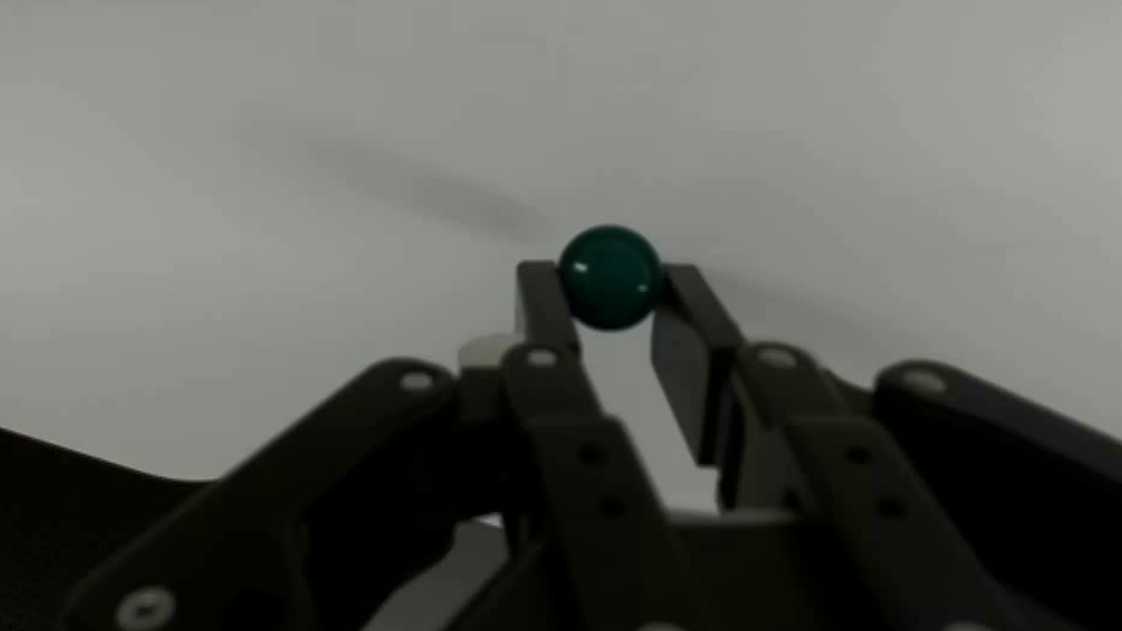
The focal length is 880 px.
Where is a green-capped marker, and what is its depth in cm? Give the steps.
Location: (608, 265)
Edge pixels: (596, 226), (629, 326)
Span in the image = √((629 − 596)² + (326 − 226)²) = 105 px
Real span ≈ 2.0 cm
Distance = focal length × real span ÷ span in the image = 880 × 2.0 ÷ 105 = 16.8 cm
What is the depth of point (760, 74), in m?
0.274
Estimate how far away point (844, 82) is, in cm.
26.9
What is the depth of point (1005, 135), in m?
0.265
